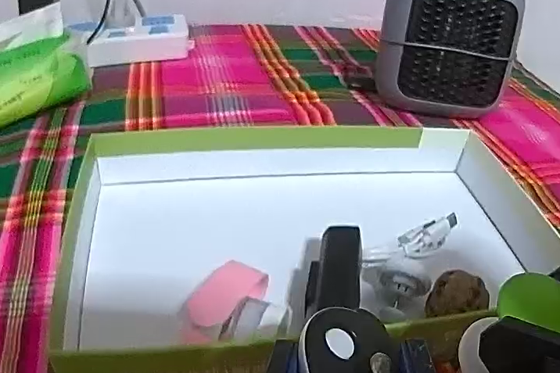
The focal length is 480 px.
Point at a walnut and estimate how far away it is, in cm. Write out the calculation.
Location: (457, 295)
Edge pixels: (427, 295), (486, 287)
Apparent span = √((486 − 427)² + (295 − 287)²) = 60 px
Physical span ≈ 2.7 cm
Distance from the camera = focal length × physical span / apparent span = 480 × 2.7 / 60 = 21.6 cm
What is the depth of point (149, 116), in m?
0.328
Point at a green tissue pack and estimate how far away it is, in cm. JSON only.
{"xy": [5, 83], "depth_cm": 28.1}
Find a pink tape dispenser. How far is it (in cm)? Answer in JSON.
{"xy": [224, 295], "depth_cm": 18.6}
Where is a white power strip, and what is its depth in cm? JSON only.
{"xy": [138, 40], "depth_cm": 39.6}
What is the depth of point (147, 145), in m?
0.252
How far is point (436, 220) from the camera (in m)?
0.277
